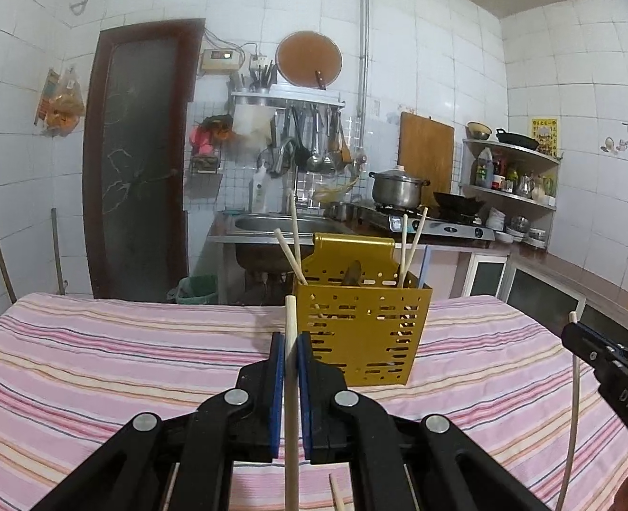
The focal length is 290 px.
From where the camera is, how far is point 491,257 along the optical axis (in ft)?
4.424

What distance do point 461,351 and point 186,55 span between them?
1730 millimetres

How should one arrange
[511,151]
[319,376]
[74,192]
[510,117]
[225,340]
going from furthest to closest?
[510,117], [511,151], [74,192], [225,340], [319,376]

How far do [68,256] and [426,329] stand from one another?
6.167 feet

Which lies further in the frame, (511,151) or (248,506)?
(511,151)

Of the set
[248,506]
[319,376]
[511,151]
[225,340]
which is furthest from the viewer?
[511,151]

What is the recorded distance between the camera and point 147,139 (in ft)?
4.272

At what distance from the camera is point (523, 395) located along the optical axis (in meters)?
0.290

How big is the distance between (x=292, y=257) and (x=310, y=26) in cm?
168.9

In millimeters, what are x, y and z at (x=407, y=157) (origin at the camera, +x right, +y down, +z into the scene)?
(572, -599, 1660)

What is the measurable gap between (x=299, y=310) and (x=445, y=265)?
1.241 metres

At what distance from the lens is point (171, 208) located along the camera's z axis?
1441 mm

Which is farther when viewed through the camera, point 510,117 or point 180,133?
point 510,117

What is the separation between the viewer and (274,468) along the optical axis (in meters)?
0.201

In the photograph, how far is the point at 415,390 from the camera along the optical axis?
1.049 feet

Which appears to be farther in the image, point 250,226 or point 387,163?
point 387,163

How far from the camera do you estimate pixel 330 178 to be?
1.561 meters

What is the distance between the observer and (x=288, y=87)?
4.505ft

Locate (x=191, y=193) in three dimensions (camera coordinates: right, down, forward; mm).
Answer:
(-646, -335, 1438)

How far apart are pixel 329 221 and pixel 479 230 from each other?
0.802 m

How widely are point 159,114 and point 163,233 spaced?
2.181 ft

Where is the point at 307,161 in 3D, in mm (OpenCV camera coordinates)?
(-28, -462, 1401)

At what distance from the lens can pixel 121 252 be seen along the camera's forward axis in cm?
143.4
